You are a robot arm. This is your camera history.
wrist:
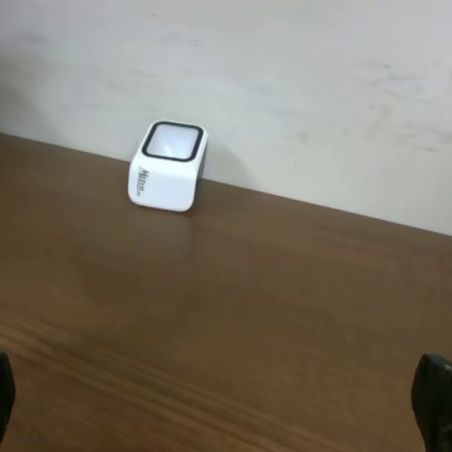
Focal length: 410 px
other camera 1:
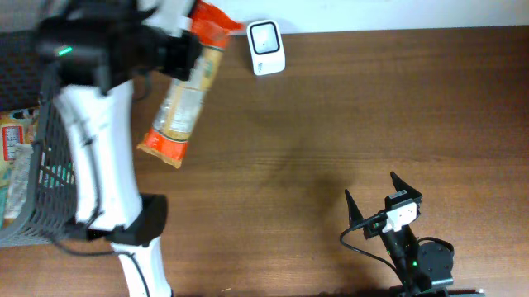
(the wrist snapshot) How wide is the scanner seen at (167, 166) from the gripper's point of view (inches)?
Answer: 4 inches
